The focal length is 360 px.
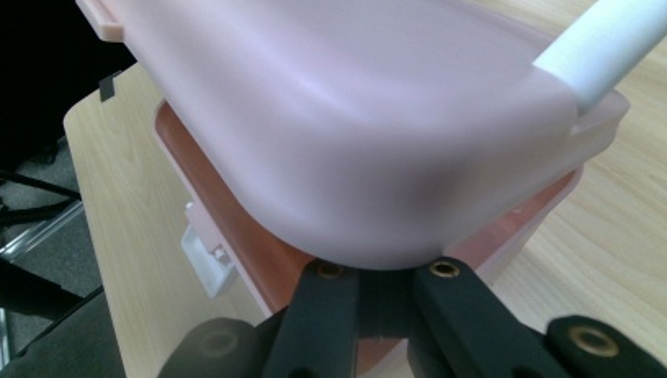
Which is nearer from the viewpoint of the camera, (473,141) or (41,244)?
(473,141)

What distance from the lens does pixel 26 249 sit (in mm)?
1319

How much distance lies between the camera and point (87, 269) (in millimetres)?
1200

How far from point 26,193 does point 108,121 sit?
1.418m

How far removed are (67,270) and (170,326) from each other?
1.208 m

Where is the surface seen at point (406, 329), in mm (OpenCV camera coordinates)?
(17, 33, 82)

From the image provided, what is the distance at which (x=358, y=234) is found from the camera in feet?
0.237

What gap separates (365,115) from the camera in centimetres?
6.4

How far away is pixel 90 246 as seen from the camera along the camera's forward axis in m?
1.240

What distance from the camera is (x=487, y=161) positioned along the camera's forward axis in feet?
0.231

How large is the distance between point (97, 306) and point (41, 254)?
1166mm

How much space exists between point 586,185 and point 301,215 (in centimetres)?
27.7

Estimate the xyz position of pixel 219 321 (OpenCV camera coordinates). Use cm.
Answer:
(-2.0, 2.3, 6.1)

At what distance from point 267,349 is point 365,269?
26mm

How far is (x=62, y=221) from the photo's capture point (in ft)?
4.378

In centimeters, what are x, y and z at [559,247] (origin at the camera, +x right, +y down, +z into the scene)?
(16.3, 4.3, 25.3)

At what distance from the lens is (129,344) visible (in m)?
0.310

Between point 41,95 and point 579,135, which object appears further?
point 41,95

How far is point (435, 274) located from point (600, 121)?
0.228 ft

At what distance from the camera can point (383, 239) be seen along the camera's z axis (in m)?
0.073

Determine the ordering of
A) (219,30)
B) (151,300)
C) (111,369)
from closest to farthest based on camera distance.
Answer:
(219,30)
(151,300)
(111,369)

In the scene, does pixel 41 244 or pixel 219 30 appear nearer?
pixel 219 30

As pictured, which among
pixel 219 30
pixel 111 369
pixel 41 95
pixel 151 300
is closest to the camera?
pixel 219 30
